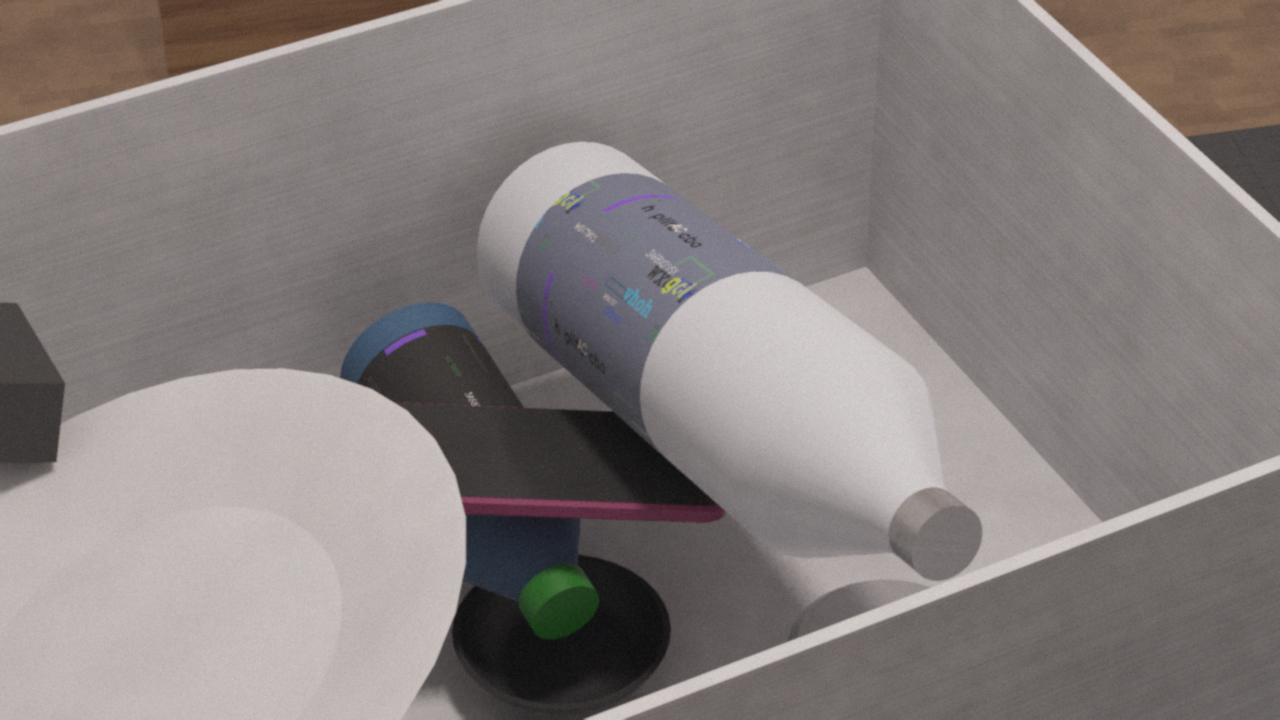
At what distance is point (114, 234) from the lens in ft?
4.242

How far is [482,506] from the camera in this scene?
1.242 m

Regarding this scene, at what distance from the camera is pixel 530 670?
1308 mm

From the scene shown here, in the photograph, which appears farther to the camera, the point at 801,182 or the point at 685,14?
the point at 801,182

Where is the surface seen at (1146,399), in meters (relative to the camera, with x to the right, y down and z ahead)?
(0.213, 0.017, 1.313)

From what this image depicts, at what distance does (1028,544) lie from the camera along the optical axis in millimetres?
1371

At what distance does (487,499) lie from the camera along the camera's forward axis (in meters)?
1.242

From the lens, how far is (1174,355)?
128.1 centimetres

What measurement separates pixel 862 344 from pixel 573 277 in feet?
0.510

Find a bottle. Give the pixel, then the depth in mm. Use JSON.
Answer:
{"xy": [723, 362], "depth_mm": 1186}

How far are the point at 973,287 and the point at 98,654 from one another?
482mm

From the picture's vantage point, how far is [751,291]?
1214 mm

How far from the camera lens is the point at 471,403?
1.306m

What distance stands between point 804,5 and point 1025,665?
16.45 inches

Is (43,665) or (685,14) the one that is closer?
(43,665)

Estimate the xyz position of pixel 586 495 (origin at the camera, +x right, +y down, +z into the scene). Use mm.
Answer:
(-21, 54, 1251)

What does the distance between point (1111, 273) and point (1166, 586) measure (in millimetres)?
242

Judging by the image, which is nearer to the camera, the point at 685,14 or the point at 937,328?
the point at 685,14
